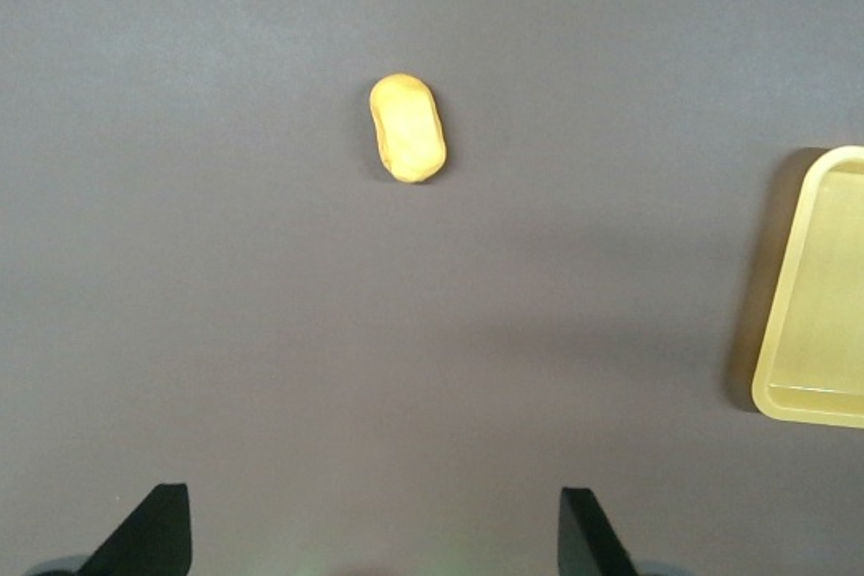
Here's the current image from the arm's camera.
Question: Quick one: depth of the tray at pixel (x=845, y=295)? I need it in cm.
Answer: From where the picture was taken, the tray at pixel (x=845, y=295) is about 58.5 cm away.

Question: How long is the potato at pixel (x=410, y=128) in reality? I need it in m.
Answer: The actual length of the potato at pixel (x=410, y=128) is close to 0.093 m.

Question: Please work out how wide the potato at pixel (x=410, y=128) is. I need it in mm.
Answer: The true width of the potato at pixel (x=410, y=128) is 60 mm.

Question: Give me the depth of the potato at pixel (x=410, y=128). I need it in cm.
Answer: In camera coordinates, the potato at pixel (x=410, y=128) has a depth of 52.4 cm.

